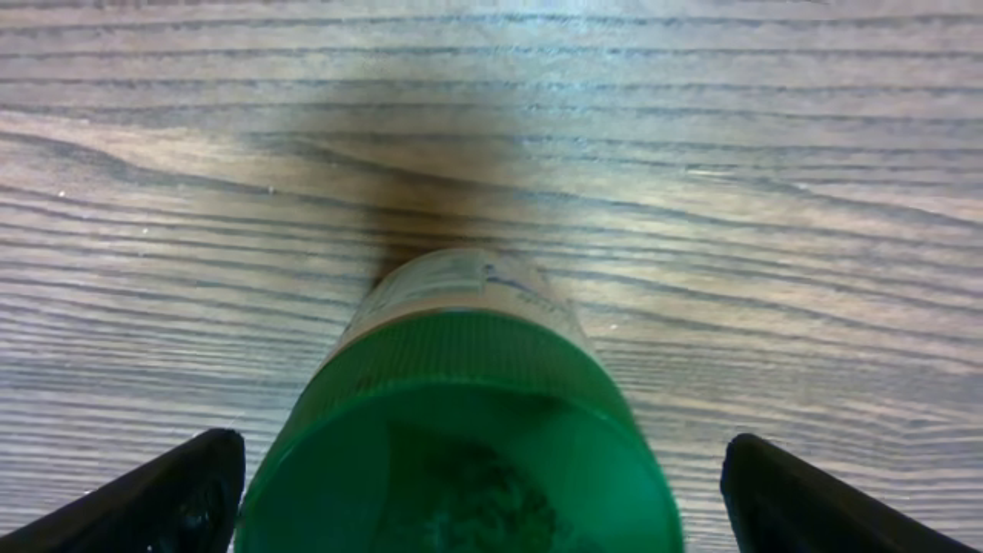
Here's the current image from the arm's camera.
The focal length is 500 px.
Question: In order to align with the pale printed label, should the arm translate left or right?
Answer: left

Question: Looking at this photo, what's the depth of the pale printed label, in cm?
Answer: 11.1

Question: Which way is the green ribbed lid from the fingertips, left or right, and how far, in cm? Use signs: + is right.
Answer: -0.4

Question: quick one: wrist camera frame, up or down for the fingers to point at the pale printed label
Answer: up

